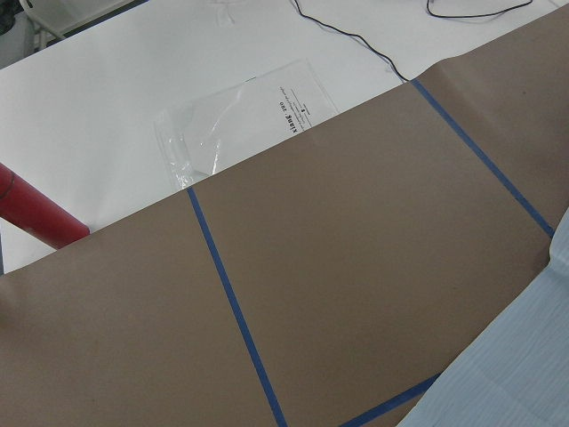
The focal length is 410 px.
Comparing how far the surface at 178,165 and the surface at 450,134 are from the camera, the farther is the surface at 178,165.
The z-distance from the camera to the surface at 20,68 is 1036mm.
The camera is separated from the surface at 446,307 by 502mm.
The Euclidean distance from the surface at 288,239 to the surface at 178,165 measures 338mm.
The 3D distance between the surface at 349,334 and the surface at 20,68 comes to 1050mm.
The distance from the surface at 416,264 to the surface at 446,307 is 63mm.
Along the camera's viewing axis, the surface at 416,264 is 533mm out.
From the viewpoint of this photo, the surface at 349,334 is 508mm away.
